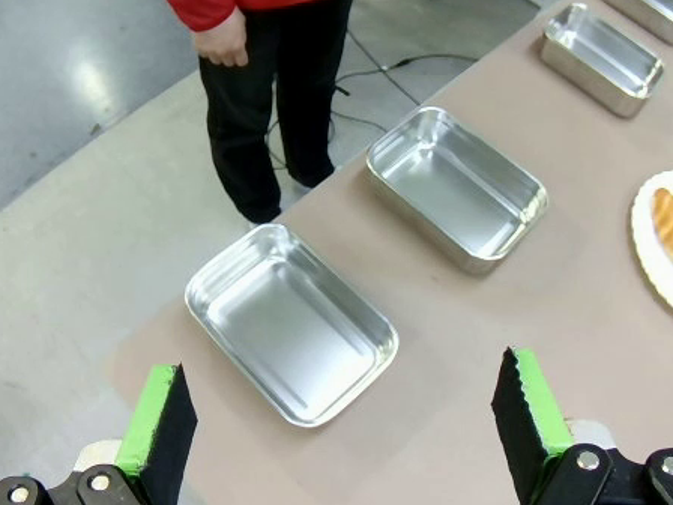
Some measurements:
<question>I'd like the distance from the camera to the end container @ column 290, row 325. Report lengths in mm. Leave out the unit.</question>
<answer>545</answer>
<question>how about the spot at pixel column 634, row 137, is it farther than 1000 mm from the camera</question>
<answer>No</answer>
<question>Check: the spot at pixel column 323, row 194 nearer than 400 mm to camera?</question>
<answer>No</answer>
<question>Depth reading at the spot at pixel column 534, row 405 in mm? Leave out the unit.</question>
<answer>113</answer>
